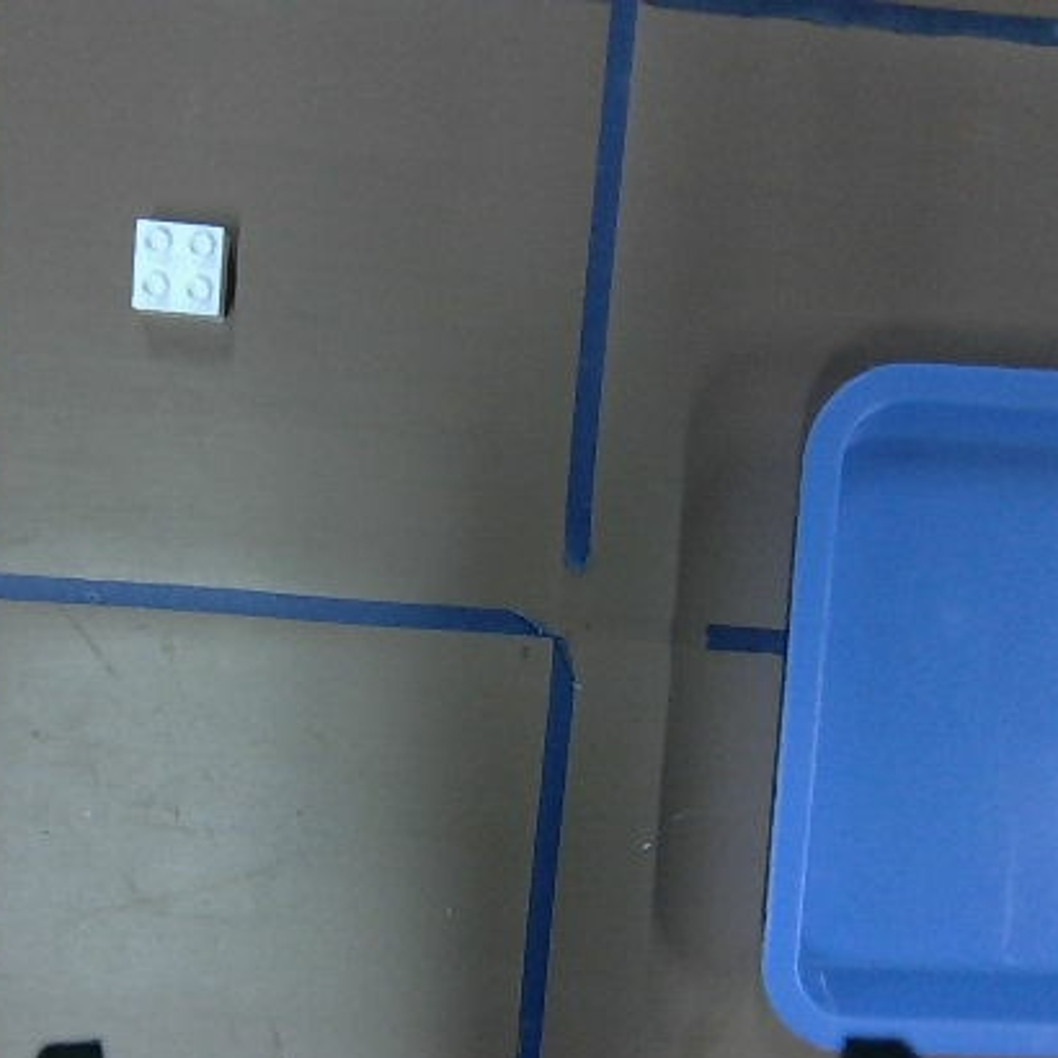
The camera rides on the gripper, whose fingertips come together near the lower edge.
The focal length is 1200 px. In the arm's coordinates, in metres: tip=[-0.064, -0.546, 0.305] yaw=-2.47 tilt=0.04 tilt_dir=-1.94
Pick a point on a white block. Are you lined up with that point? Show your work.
White block: at (176, 256)
Spot straight below the gripper: (394, 694)
Gap right in the picture ≈ -0.076 m
Gap up in the picture ≈ 0.169 m
Picture right, in the arm's axes = (cos(yaw), sin(yaw)) = (cos(-2.47), sin(-2.47)) = (-0.783, -0.622)
Picture up, in the arm's axes = (-sin(yaw), cos(yaw)) = (0.622, -0.783)
Move = gap right × picture right + gap up × picture up = -0.076 × (-0.783, -0.622) + 0.169 × (0.622, -0.783) = (0.165, -0.085) m
Goal = tip + move = (-0.064, -0.546) + (0.165, -0.085) = (0.101, -0.631) m
Length of the move = √(0.165² + (-0.085)²) = 0.186 m
Lined up (within 0.02 m)? 0.186 ≥ 0.02, so no
